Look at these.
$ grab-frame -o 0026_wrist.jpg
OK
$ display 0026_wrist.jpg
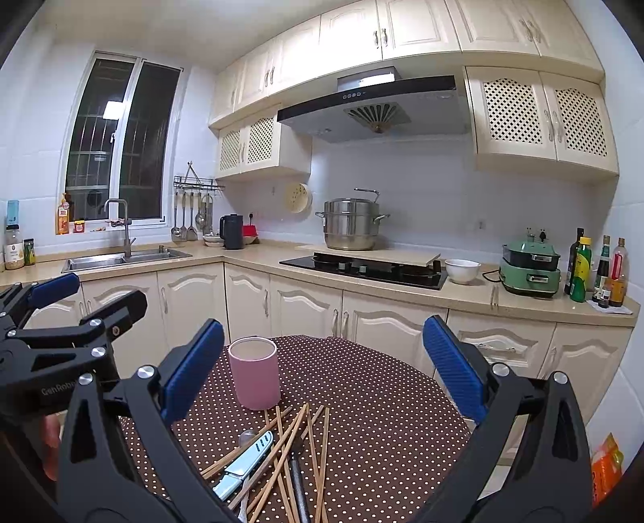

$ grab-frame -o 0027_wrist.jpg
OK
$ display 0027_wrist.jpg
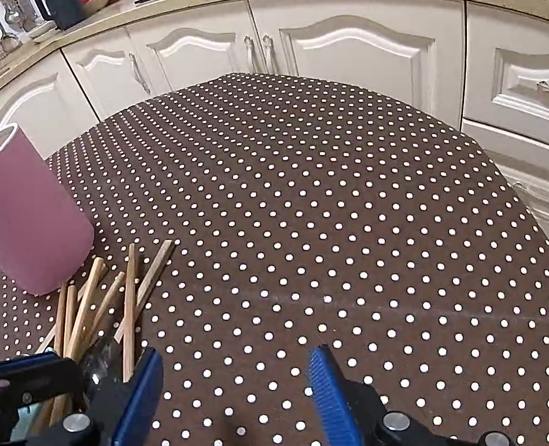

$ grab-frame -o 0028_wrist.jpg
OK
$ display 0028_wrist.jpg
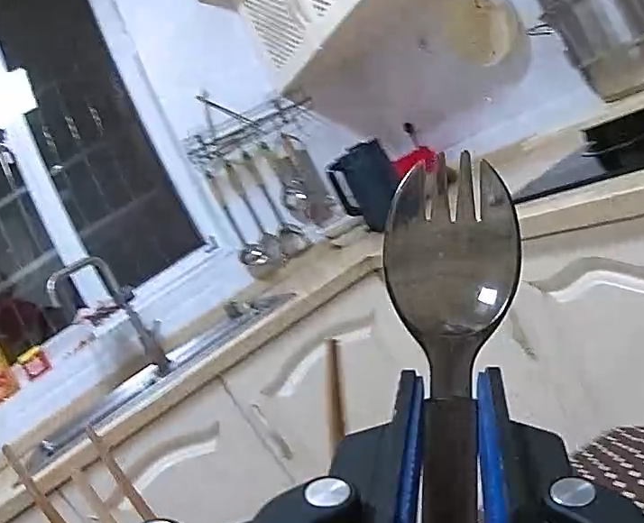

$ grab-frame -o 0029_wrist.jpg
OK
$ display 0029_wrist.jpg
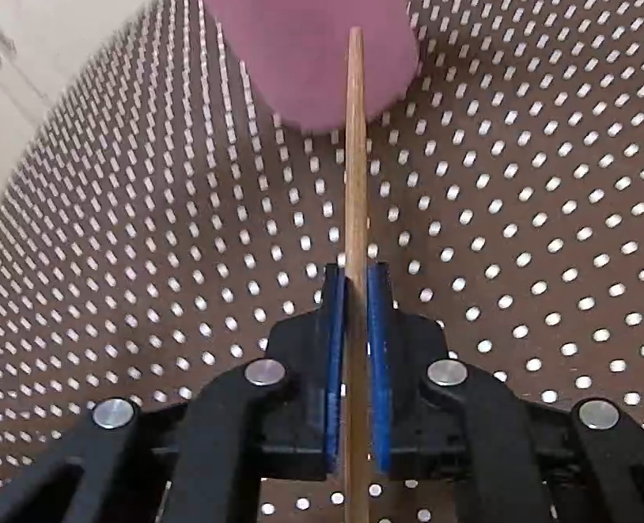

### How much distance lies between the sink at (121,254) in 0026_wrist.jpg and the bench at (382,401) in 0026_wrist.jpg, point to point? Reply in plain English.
Around 157.3 cm.

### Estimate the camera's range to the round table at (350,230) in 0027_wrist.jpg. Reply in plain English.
Its depth is about 21.4 cm.

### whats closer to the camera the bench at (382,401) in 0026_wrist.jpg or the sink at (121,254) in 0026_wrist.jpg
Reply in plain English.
It's the bench.

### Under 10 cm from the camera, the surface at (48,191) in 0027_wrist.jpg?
No.

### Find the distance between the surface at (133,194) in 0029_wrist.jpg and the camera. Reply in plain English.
23.3 cm, roughly.

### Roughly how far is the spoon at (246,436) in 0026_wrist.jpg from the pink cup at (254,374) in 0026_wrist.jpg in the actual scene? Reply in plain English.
Somewhere around 10.3 cm.

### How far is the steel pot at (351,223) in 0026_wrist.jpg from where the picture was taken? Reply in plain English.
Somewhere near 115.0 cm.

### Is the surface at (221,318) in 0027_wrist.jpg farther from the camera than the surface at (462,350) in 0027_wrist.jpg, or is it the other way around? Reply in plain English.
That would be the surface at (221,318) in 0027_wrist.jpg.

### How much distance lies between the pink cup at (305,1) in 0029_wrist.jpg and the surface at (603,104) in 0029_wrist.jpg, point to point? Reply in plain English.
Best guess: 12.8 cm.

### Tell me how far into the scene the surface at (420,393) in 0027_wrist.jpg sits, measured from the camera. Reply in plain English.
Estimated at 14.0 cm.

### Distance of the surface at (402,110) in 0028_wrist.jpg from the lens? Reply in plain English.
I'd say 184.0 cm.

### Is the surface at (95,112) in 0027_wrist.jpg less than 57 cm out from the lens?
No.

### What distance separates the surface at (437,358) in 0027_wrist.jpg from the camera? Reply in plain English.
Close to 14.9 cm.

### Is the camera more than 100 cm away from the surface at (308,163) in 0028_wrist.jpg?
Yes.

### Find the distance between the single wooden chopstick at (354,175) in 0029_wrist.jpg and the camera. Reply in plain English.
About 14.4 cm from the camera.

